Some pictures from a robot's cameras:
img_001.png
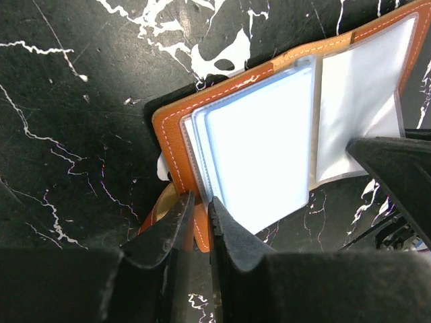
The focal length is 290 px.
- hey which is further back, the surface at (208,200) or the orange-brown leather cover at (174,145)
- Comparing the orange-brown leather cover at (174,145) and the surface at (208,200), the more distant object is the surface at (208,200).
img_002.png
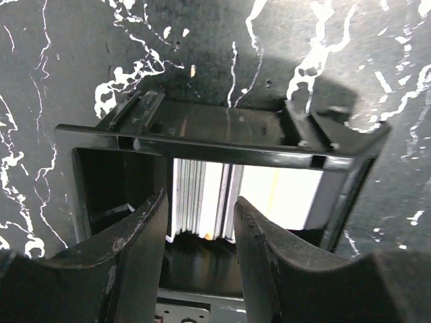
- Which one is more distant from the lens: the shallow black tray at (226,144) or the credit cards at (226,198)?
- Between the shallow black tray at (226,144) and the credit cards at (226,198), the object deeper in the scene is the credit cards.
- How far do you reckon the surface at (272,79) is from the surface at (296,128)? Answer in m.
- The distance from the surface at (272,79) to the surface at (296,128) is 0.052 metres.
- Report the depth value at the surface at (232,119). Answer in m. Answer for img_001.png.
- Measured from the camera, the surface at (232,119) is 0.128 metres away.
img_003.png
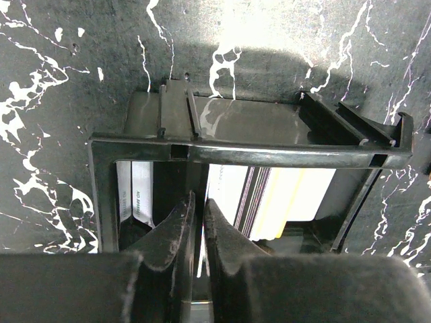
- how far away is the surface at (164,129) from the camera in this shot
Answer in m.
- From the lens, the surface at (164,129) is about 0.122 metres away.
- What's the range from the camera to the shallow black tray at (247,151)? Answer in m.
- The estimated depth of the shallow black tray at (247,151) from the camera is 0.119 metres.
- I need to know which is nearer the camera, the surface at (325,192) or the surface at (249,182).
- The nearer to the camera, of the surface at (325,192) and the surface at (249,182), is the surface at (249,182).
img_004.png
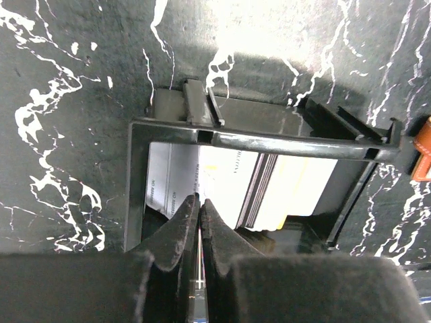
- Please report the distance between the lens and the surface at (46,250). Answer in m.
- The surface at (46,250) sits 0.266 metres from the camera.
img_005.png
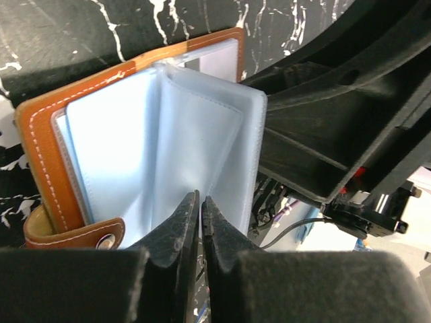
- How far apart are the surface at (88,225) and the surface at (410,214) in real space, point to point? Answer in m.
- As the crow flies, the surface at (88,225) to the surface at (410,214) is 0.359 metres.
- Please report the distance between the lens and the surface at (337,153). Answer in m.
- The distance from the camera to the surface at (337,153) is 0.143 metres.
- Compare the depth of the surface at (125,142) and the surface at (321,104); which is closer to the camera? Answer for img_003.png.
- Between the surface at (125,142) and the surface at (321,104), the one more in the foreground is the surface at (125,142).
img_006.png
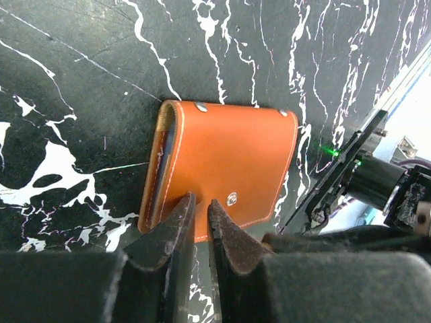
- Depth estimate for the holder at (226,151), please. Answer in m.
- The picture puts the holder at (226,151) at a depth of 0.155 metres.
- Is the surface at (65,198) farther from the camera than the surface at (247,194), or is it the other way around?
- Between the surface at (65,198) and the surface at (247,194), the more distant from the lens is the surface at (247,194).
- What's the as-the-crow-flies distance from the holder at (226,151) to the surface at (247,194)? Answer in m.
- Measured in 3D, the distance from the holder at (226,151) to the surface at (247,194) is 0.043 metres.
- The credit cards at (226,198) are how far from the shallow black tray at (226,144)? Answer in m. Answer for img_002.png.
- A string stretched from the shallow black tray at (226,144) to the credit cards at (226,198) would measure 0.075 metres.
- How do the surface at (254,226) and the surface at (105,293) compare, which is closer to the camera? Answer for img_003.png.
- Of the surface at (105,293) and the surface at (254,226), the one nearer the lens is the surface at (105,293).
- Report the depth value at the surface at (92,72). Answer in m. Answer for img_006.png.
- The estimated depth of the surface at (92,72) from the camera is 0.101 metres.
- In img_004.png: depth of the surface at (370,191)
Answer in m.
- The camera sees the surface at (370,191) at a depth of 0.280 metres.
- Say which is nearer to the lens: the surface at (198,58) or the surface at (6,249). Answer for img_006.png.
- Depth-wise, of the surface at (198,58) and the surface at (6,249), the nearer is the surface at (6,249).
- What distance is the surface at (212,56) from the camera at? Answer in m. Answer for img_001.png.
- The depth at the surface at (212,56) is 0.118 metres.
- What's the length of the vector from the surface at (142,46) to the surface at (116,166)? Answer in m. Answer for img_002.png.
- The direct distance between the surface at (142,46) and the surface at (116,166) works out to 0.081 metres.
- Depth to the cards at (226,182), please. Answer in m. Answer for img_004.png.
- The distance between the lens and the cards at (226,182) is 0.191 metres.
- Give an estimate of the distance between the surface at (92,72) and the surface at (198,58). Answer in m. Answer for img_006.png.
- The Euclidean distance from the surface at (92,72) to the surface at (198,58) measures 0.051 metres.
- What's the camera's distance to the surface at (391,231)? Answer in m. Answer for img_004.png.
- Looking through the camera, the surface at (391,231) is about 0.317 metres away.
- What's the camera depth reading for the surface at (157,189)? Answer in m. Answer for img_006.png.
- The surface at (157,189) is at a depth of 0.141 metres.
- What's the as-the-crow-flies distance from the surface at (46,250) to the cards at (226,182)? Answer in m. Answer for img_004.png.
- Between the surface at (46,250) and the cards at (226,182), the distance is 0.196 metres.
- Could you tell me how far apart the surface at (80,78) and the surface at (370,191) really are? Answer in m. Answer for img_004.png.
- The 3D distance between the surface at (80,78) and the surface at (370,191) comes to 0.266 metres.
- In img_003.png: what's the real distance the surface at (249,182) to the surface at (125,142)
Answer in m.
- distance from the surface at (249,182) to the surface at (125,142) is roughly 0.099 metres
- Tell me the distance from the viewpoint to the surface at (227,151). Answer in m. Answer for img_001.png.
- The picture puts the surface at (227,151) at a depth of 0.136 metres.
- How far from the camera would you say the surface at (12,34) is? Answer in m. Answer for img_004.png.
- The camera is separated from the surface at (12,34) by 0.169 metres.
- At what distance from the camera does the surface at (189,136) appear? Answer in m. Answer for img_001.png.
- The distance from the camera to the surface at (189,136) comes out to 0.123 metres.
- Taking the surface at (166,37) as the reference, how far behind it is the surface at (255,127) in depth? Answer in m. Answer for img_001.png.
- The range offset of the surface at (255,127) beyond the surface at (166,37) is 0.033 metres.
